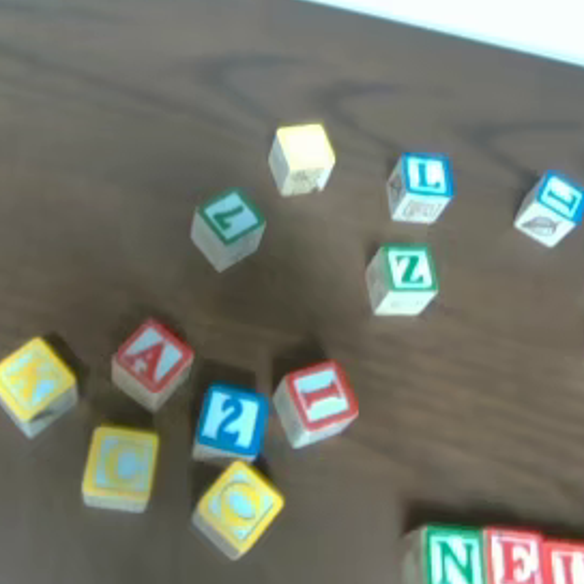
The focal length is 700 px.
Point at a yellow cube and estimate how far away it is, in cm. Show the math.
Location: (119, 473)
Opposite edges: (113, 507), (126, 429)
Size in pixels = sqrt((126 - 113)^2 + (507 - 429)^2) = 79 px
Real size: about 3.4 cm
Distance = focal length * real size / size in pixels = 700 * 3.4 / 79 = 30.1 cm
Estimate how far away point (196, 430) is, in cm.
35.6
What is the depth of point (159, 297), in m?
0.392
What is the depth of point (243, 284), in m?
0.406
